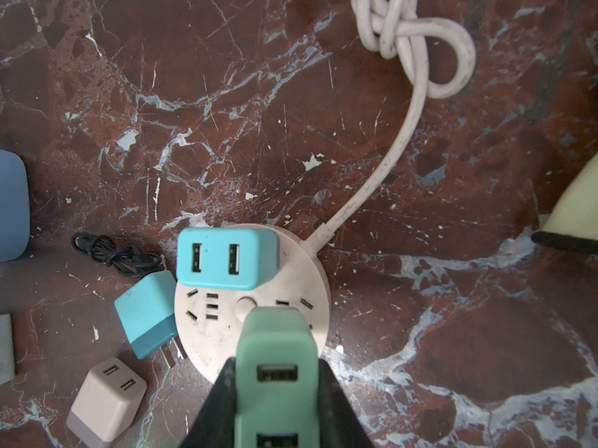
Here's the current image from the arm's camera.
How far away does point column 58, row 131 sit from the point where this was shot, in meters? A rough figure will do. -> The depth is 0.21 meters.
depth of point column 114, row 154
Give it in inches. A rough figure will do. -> Maybe 8 inches.
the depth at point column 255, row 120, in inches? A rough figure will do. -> The depth is 7 inches.
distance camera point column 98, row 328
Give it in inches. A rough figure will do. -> Roughly 8 inches.
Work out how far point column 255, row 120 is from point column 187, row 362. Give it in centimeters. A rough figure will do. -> 18 centimeters or so.
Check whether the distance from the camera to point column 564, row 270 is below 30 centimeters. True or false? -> True
